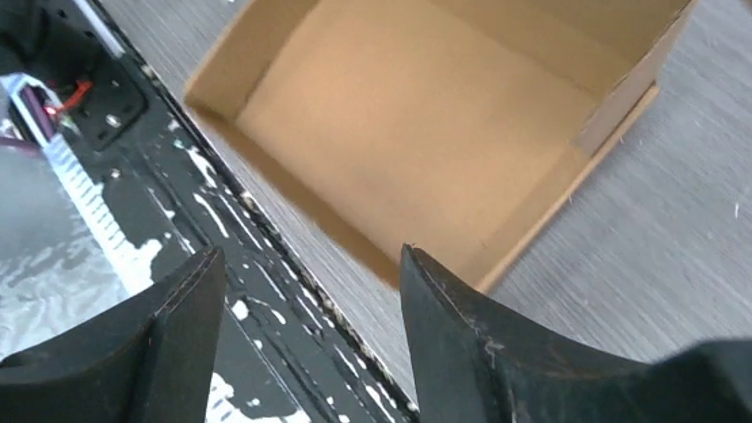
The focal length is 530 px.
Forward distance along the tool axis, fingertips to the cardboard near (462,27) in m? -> approximately 0.272 metres
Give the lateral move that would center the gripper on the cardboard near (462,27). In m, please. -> 0.115 metres right
